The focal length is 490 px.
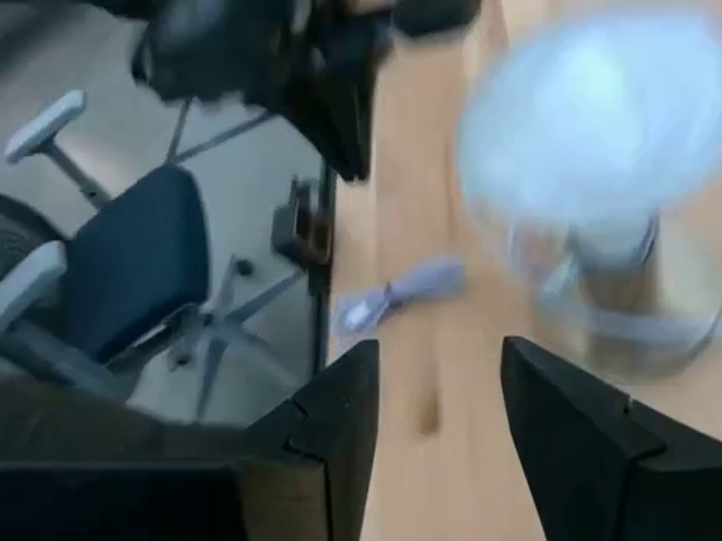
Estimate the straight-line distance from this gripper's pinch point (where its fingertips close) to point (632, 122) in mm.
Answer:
99

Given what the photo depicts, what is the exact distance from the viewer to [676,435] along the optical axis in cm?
6.0

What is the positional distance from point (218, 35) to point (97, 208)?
1453 millimetres

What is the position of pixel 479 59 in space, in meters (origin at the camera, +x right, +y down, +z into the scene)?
(0.111, -0.197, 0.449)

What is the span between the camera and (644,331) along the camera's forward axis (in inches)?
10.11

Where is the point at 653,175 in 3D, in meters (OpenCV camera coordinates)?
(0.089, -0.029, 0.142)

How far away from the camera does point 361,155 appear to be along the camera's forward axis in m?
0.284

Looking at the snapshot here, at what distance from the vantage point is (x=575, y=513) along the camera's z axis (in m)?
0.070

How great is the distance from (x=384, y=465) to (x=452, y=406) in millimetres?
60

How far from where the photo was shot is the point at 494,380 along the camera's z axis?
0.305 metres

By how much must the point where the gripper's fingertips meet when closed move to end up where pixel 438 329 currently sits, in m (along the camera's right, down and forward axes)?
(0.038, 0.023, 0.236)

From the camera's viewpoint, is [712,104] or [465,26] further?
[465,26]

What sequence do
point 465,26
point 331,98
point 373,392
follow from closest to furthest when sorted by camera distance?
point 373,392
point 465,26
point 331,98

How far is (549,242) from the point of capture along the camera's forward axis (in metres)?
0.328

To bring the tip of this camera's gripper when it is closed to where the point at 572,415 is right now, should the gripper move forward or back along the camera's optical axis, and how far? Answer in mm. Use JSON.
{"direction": "back", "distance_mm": 38}

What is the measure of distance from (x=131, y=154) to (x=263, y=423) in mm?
2981

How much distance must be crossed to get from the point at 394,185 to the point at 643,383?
0.837 feet

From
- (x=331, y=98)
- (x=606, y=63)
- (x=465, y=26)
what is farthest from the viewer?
(x=331, y=98)

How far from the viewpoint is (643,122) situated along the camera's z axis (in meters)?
0.143

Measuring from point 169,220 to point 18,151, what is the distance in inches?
15.51

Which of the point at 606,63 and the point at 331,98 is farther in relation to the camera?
the point at 331,98

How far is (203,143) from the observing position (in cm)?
249.1

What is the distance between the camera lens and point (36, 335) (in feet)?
3.251

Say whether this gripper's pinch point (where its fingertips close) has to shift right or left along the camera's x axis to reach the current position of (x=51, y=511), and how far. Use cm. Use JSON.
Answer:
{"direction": "left", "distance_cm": 4.1}

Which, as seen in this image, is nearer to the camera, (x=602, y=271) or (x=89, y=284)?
(x=602, y=271)

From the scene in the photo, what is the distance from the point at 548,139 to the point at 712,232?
0.187m

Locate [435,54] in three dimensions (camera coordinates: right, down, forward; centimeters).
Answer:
(7.6, -21.7, 48.7)
